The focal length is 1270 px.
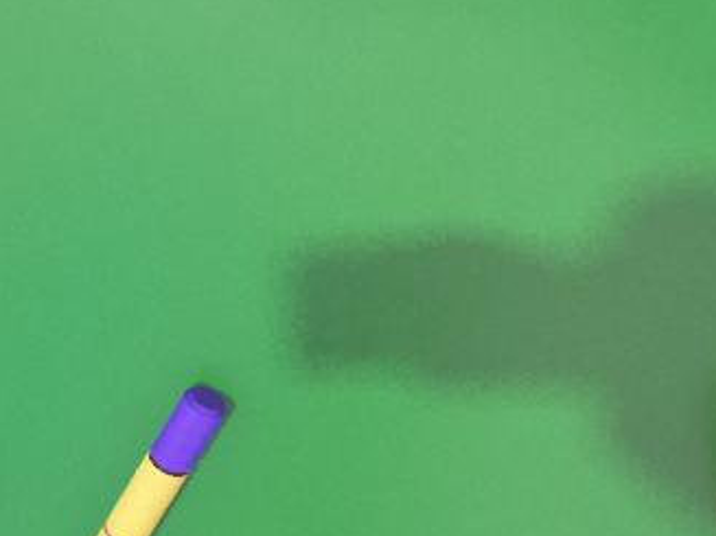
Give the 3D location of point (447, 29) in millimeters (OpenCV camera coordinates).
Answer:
(14, -36, 194)

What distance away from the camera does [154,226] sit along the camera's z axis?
214mm

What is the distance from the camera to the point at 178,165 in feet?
0.685

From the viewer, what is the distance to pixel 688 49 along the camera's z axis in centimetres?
19.1

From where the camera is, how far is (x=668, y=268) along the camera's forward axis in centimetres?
20.6

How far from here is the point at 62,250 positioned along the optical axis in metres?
0.217

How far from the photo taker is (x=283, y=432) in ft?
0.748

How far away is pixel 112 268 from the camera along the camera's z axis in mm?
218

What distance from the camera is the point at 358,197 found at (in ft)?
0.680
